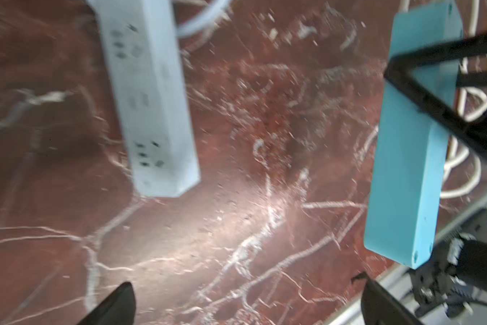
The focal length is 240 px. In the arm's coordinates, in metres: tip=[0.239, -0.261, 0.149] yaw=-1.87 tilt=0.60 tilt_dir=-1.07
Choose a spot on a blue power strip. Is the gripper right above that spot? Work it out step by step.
Blue power strip: pixel (413, 139)
Going straight down, the gripper lands at: (182, 206)
Error right in the image ≈ 0.120 m
Error up in the image ≈ 0.056 m
Image right, in the arm's axes = (cos(yaw), sin(yaw)) = (cos(-1.87), sin(-1.87)) = (-0.295, -0.956)
Image up, in the arm's axes = (-sin(yaw), cos(yaw)) = (0.956, -0.295)
Move = error right × image right + error up × image up = 0.120 × (-0.295, -0.956) + 0.056 × (0.956, -0.295) = (0.018, -0.131) m
Goal = tip + move = (0.239, -0.261) + (0.018, -0.131) = (0.257, -0.392) m
Length of the move = √(0.018² + (-0.131)²) = 0.132 m
Lined up (within 0.02 m)? 0.132 ≥ 0.02, so no
